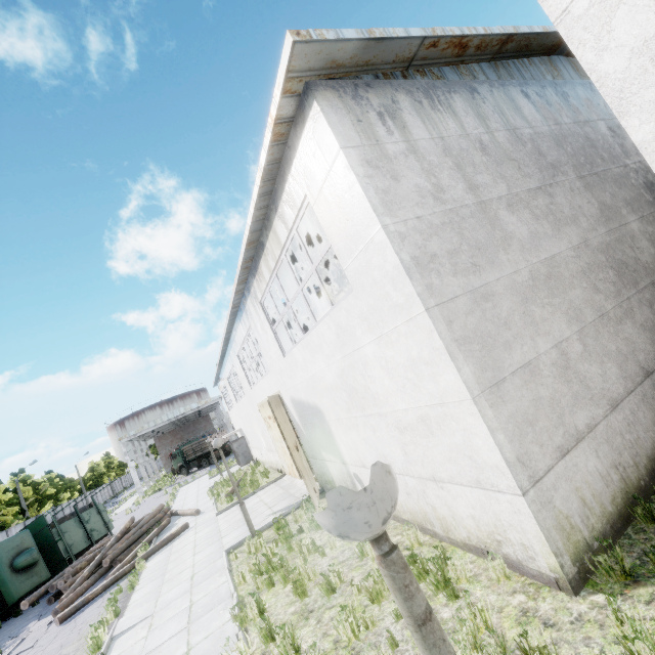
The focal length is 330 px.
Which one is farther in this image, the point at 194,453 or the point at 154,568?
the point at 194,453

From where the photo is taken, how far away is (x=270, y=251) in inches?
344

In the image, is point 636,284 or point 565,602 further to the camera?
point 636,284

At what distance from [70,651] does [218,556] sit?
4107mm

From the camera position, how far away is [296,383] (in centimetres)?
1069

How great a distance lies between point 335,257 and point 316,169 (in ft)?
27.9

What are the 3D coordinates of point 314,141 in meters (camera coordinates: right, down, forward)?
(-0.21, -3.08, 5.43)

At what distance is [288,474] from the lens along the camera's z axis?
1691 centimetres

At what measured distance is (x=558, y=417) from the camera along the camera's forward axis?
15.7 feet

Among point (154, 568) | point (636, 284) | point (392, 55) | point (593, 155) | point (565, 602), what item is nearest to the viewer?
point (565, 602)

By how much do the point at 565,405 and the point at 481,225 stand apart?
3.11 m

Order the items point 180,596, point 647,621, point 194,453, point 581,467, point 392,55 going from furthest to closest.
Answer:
point 194,453, point 180,596, point 392,55, point 581,467, point 647,621

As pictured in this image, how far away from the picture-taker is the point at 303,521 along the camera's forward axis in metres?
10.3

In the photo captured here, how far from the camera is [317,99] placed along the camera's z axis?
5.09m

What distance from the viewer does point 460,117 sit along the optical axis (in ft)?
20.6

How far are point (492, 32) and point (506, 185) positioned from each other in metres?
3.27

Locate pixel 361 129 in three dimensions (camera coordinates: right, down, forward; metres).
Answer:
(0.55, -3.16, 5.23)

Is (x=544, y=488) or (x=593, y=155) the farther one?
(x=593, y=155)

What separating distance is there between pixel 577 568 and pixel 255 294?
10.0m

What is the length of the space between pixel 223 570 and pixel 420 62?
43.6 ft

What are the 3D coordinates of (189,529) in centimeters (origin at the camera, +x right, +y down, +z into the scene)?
(-661, 971, 1573)

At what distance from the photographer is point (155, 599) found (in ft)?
31.8

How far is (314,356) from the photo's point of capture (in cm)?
857
